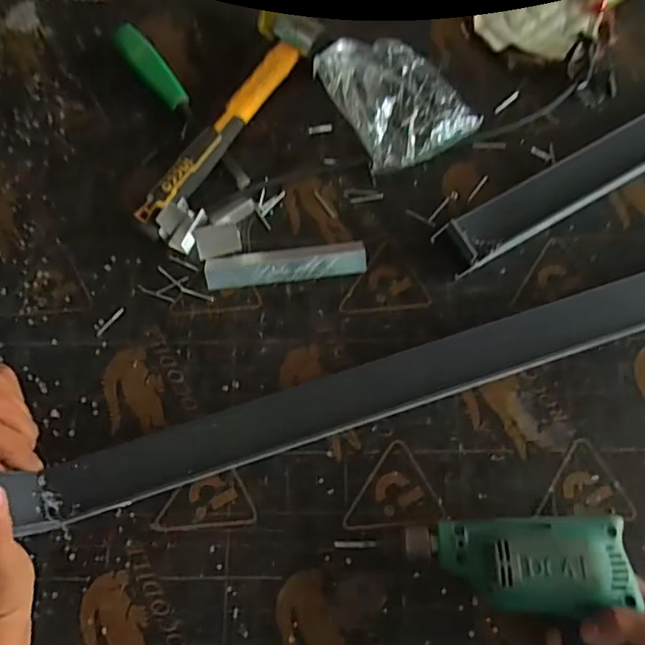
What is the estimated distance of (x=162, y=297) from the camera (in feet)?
1.820

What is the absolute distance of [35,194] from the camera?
58.7 centimetres

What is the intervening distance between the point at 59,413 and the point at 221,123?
32.6 cm

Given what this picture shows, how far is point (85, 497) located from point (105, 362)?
12.4cm

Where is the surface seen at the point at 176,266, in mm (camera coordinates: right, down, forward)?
(-147, -56, 563)

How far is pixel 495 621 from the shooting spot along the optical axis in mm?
468

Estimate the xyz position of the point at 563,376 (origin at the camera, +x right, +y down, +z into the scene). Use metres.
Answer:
(0.227, 0.050, 0.526)

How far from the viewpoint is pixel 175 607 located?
0.475 m

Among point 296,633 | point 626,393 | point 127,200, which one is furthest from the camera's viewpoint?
point 127,200

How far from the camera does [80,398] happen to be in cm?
52.7

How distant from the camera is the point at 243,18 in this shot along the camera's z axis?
0.635 meters

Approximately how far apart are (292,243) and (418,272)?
13.1 cm

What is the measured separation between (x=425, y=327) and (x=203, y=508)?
0.265 m

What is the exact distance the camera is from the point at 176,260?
565 mm

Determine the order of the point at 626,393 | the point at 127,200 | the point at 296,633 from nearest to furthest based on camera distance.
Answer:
the point at 296,633 < the point at 626,393 < the point at 127,200

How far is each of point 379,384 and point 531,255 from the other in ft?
0.680

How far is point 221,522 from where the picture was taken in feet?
1.618

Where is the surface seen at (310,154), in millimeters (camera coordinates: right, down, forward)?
(-13, -180, 598)

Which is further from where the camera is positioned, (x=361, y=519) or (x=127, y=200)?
(x=127, y=200)

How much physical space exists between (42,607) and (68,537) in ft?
0.190

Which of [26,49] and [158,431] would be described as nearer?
[158,431]

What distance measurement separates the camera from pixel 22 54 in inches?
25.18

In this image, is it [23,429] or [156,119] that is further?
[156,119]
